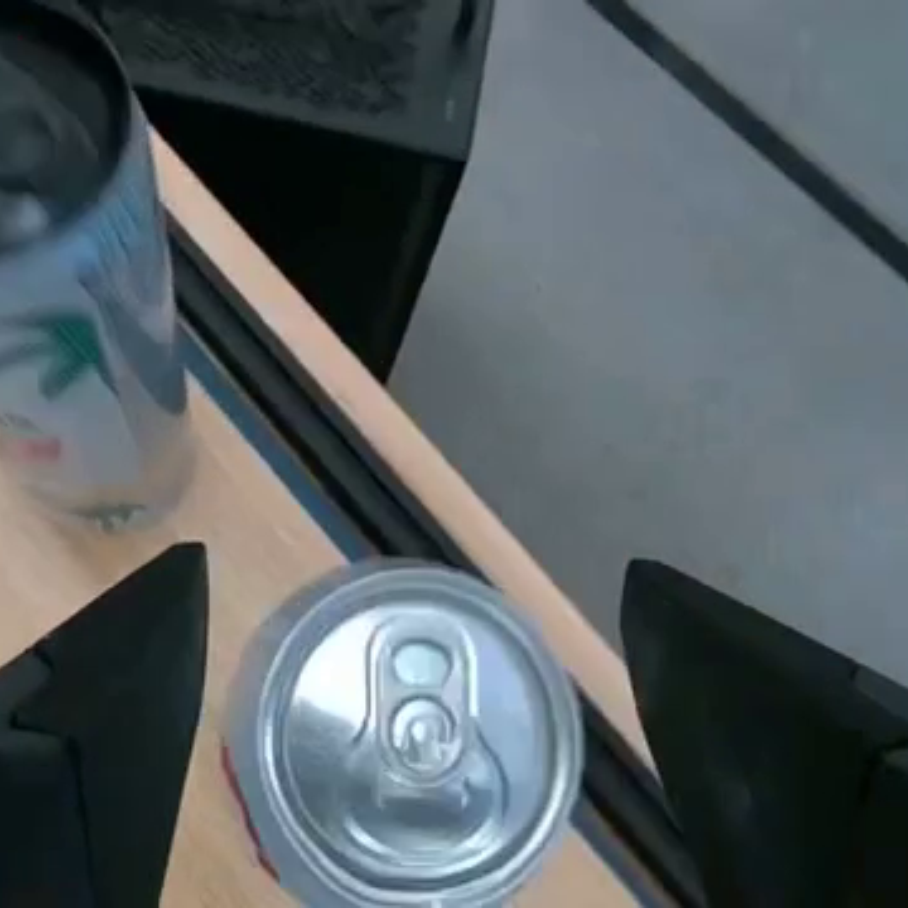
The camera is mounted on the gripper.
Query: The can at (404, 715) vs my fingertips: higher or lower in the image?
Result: Lower.
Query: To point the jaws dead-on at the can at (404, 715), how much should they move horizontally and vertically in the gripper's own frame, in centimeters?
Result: 0.2 cm left and 3.1 cm down.
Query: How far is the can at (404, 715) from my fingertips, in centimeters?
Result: 3.5 cm.
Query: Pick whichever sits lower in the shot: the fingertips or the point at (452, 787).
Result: The point at (452, 787).
